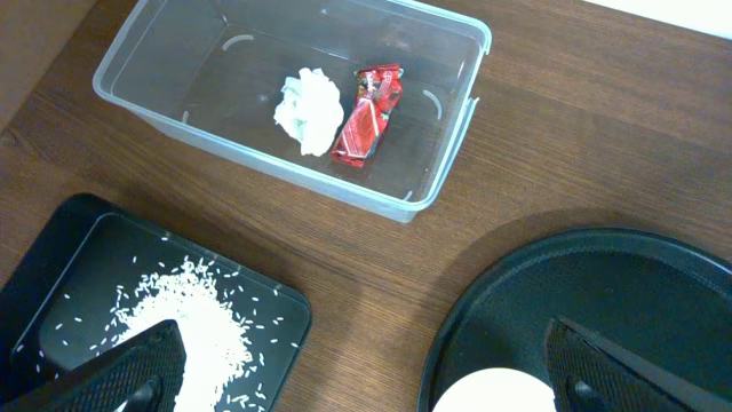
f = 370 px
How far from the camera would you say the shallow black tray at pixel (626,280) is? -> 352 mm
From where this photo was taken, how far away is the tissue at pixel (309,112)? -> 375 mm
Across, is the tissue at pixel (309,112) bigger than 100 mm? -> nope
